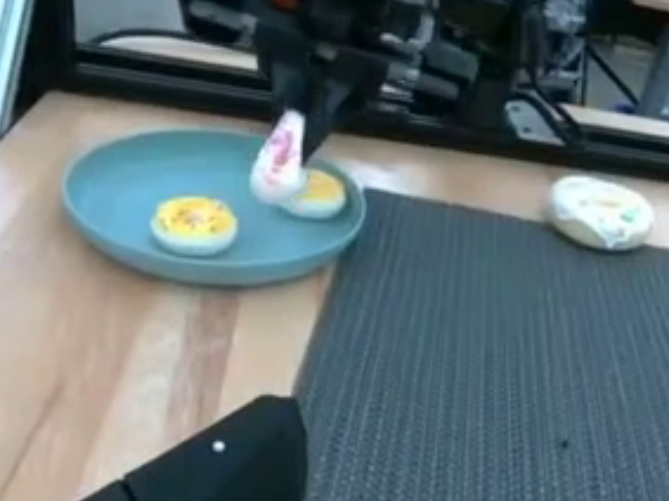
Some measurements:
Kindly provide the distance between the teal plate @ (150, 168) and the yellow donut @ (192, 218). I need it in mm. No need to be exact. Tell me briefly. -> Best guess: 93 mm.
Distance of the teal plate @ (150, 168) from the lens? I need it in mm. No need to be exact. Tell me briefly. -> Depth: 517 mm.
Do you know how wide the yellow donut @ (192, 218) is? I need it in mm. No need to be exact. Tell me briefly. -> roughly 46 mm
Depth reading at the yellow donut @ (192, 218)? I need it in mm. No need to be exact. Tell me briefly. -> 450 mm or so.
